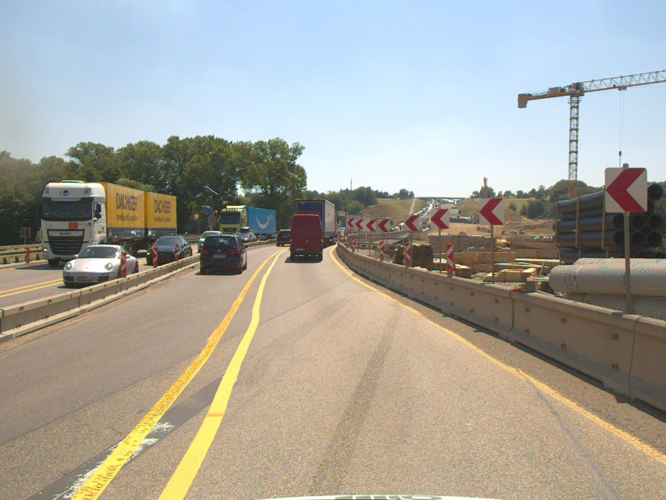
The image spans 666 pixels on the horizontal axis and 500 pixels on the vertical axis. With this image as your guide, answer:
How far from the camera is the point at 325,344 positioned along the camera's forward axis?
10.2 meters

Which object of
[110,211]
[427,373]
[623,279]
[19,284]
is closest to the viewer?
[427,373]

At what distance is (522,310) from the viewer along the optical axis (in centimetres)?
1056

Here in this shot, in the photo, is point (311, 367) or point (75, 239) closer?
point (311, 367)

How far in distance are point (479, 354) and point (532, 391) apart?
2423 millimetres

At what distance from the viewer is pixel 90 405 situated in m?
6.42

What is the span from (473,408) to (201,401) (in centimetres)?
260

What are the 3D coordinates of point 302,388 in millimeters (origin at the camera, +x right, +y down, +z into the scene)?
(-321, 1410, 7197)

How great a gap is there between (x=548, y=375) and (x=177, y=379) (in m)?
4.28

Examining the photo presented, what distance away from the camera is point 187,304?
668 inches

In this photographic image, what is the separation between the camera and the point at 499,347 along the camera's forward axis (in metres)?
9.91

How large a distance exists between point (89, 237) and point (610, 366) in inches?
1159

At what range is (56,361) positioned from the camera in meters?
9.04

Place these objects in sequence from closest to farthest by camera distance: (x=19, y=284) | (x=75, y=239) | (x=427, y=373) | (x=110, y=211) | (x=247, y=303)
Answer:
(x=427, y=373)
(x=247, y=303)
(x=19, y=284)
(x=75, y=239)
(x=110, y=211)

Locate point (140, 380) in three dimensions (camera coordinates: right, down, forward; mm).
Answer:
(-2197, 1418, 7757)

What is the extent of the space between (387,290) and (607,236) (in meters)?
7.74

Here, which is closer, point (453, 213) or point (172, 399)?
point (172, 399)

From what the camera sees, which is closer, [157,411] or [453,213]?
[157,411]

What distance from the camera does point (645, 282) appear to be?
916cm

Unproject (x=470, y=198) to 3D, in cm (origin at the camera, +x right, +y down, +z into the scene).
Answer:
(269, -97, 1313)

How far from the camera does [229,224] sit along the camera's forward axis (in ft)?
239

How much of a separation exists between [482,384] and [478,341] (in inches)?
126

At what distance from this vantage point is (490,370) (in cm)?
820
